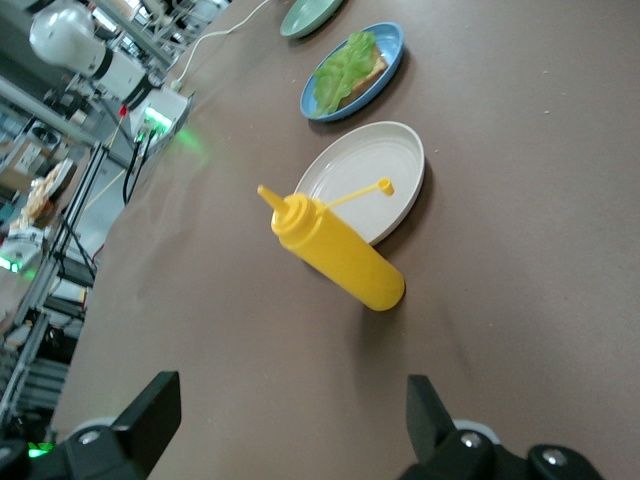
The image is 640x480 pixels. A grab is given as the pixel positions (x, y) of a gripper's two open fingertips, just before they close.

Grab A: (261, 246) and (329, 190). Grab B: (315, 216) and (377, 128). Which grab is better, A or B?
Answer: A

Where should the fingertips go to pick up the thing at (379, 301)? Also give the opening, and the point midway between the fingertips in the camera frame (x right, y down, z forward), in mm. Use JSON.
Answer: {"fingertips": [[264, 260], [324, 176]], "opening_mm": 80, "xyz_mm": [-21, -18, 297]}

